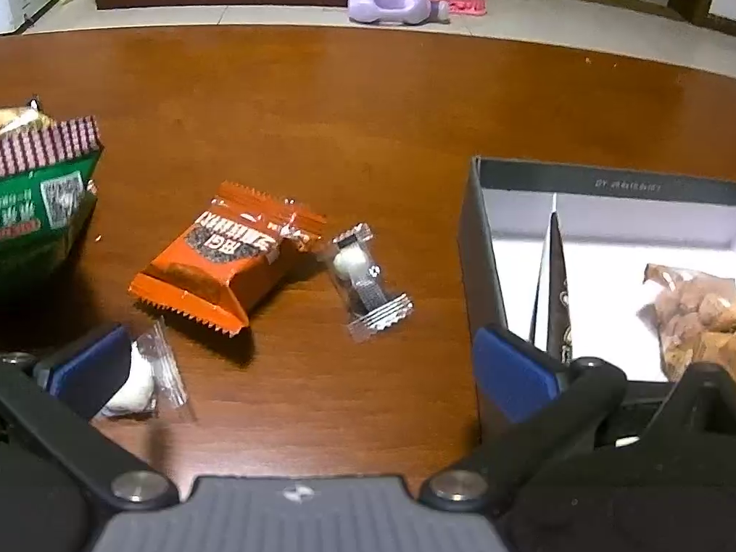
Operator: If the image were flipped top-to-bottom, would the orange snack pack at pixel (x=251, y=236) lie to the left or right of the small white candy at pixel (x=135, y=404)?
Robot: Right.
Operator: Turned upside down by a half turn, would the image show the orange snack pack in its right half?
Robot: Yes.
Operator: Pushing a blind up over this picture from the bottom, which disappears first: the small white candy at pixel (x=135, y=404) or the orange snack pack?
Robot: The small white candy.
